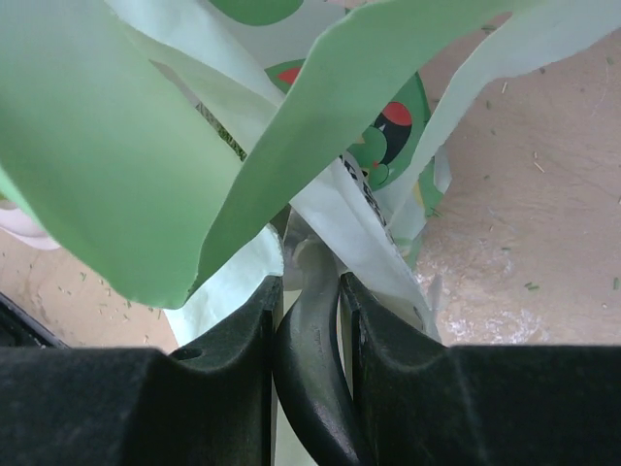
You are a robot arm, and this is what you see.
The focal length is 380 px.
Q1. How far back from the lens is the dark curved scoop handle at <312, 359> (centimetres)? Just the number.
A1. 9.6

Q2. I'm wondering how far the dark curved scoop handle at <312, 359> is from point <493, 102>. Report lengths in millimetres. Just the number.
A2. 239

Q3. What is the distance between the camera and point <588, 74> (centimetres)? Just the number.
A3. 23.7

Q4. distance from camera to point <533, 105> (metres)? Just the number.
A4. 0.251

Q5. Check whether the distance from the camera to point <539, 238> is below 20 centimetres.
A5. No

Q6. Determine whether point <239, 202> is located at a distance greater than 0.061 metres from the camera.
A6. Yes

